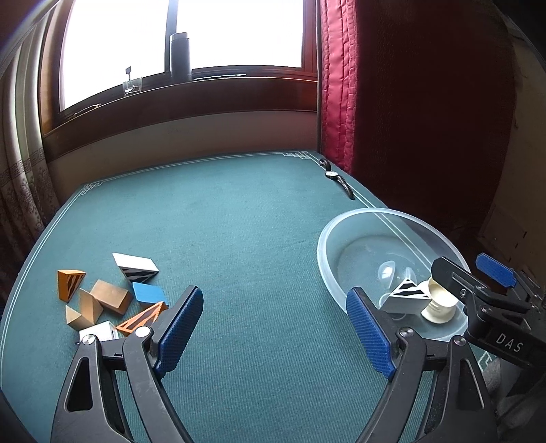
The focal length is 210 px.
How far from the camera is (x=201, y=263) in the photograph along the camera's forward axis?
251 mm

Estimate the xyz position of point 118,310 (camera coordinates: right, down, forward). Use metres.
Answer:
(-0.173, 0.089, 0.174)

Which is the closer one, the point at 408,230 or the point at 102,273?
the point at 102,273

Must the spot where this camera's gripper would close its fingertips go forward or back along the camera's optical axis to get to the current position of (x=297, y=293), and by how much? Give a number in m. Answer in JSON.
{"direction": "forward", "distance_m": 0.092}

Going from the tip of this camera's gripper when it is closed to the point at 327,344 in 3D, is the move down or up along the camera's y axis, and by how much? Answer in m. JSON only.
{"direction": "down", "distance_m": 0.073}

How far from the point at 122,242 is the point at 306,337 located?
0.300 metres

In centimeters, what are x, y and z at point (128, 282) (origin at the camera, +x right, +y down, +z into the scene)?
(-18.5, 6.6, 21.6)

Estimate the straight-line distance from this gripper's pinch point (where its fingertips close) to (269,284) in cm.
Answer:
10.4

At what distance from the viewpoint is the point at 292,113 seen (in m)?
0.600

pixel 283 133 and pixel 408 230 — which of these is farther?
pixel 283 133

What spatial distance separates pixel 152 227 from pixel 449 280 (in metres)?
0.380

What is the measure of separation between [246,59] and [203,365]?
861 mm

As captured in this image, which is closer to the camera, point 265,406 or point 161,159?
point 265,406

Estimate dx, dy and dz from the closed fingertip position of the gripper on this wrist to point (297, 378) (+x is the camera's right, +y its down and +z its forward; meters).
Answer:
(0.021, 0.093, 0.017)

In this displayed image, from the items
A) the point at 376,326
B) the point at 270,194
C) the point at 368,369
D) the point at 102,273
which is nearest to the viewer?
the point at 376,326

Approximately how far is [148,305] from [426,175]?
77.4 cm

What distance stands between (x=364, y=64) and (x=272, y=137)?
37.6 cm

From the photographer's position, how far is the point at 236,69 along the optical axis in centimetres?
56.6

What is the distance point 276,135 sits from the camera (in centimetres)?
62.9

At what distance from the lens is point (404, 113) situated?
40.6 centimetres

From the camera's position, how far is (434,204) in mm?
637

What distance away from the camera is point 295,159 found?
1.836 feet

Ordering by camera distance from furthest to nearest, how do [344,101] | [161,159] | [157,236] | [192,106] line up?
[161,159] > [192,106] > [344,101] > [157,236]

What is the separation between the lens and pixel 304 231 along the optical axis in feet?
1.010

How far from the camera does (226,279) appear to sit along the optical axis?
23.4 centimetres

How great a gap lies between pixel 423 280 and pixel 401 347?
0.228m

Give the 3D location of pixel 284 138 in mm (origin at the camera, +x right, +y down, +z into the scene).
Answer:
(37, -303, 640)
